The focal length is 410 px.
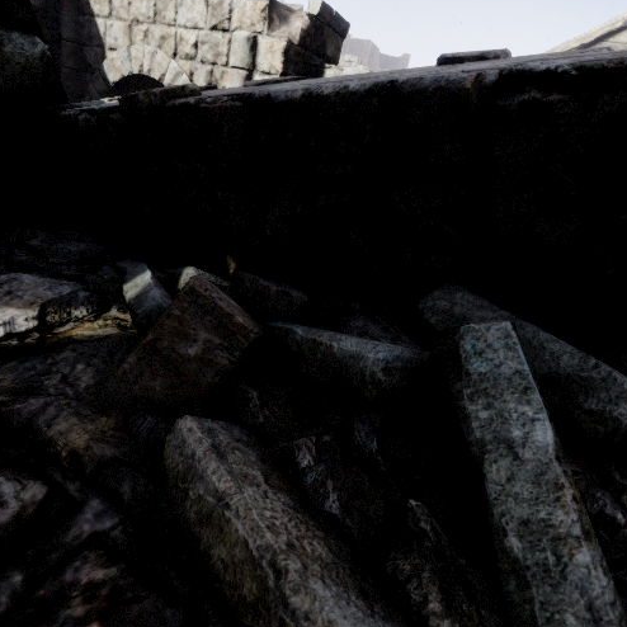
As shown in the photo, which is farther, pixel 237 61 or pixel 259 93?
pixel 237 61

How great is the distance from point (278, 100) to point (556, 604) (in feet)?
5.70

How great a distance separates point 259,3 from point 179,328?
23.4 feet

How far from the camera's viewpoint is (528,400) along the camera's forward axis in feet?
3.13

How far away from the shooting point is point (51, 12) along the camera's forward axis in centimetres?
811

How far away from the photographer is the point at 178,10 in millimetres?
7184

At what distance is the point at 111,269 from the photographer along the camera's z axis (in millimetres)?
2573

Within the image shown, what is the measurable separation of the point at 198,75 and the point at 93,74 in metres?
2.90

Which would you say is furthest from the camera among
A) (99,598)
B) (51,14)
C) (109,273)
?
(51,14)

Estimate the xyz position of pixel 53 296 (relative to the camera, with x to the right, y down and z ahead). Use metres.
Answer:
(-1.41, -0.09, 2.09)

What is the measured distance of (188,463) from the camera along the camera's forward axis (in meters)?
1.02

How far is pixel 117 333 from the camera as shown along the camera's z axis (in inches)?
74.9

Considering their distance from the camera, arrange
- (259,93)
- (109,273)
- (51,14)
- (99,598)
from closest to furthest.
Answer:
(99,598)
(259,93)
(109,273)
(51,14)

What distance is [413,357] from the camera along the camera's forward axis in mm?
1195

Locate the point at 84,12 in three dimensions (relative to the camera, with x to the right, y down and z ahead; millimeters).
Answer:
(-4677, -6109, 8078)

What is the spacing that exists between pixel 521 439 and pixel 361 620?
494mm

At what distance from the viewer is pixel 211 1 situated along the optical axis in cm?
688

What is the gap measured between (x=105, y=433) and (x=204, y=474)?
56 cm

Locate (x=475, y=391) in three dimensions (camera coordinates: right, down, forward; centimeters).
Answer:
(37, 18, 97)

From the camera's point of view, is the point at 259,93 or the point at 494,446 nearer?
the point at 494,446

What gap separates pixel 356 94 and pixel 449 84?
0.32 meters

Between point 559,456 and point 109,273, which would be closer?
point 559,456

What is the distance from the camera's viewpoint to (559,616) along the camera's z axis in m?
0.75
